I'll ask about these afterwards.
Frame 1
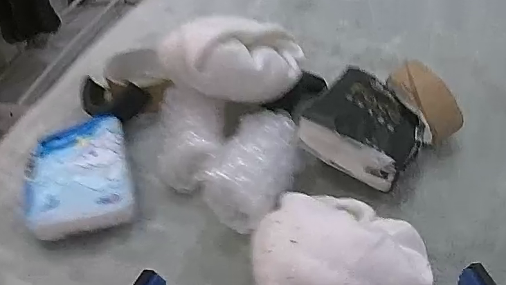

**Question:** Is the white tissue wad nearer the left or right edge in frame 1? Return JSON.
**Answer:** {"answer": "right"}

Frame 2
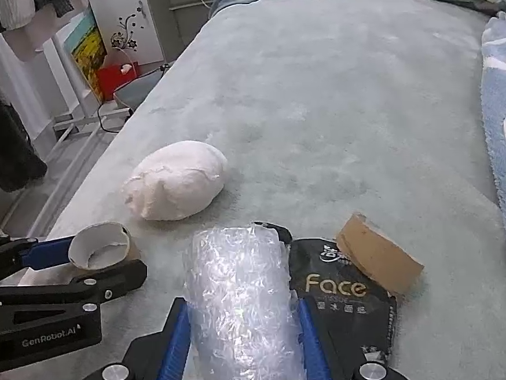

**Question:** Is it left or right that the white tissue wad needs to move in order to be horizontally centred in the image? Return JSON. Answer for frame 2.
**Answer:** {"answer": "right"}

